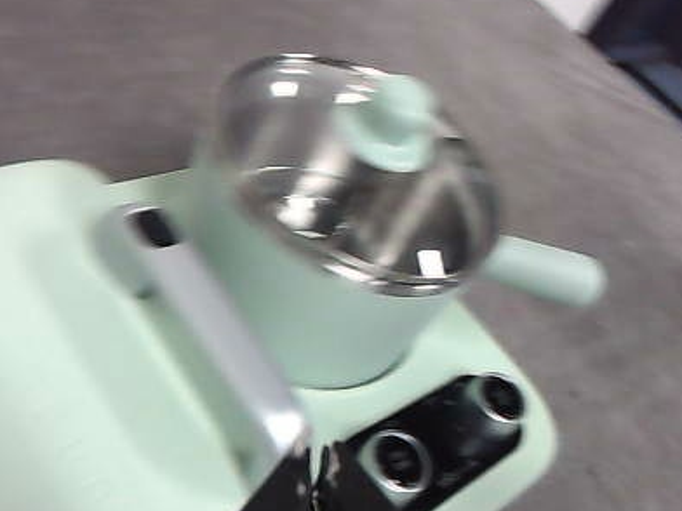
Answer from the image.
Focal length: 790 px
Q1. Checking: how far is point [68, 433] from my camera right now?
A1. 29.6 centimetres

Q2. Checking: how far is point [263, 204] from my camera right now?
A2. 34.3 centimetres

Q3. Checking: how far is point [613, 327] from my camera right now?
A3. 63.4 centimetres

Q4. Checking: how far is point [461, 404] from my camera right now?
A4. 42.3 centimetres

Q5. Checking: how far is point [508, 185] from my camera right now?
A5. 71.6 centimetres

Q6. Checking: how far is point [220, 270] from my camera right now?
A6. 36.9 centimetres

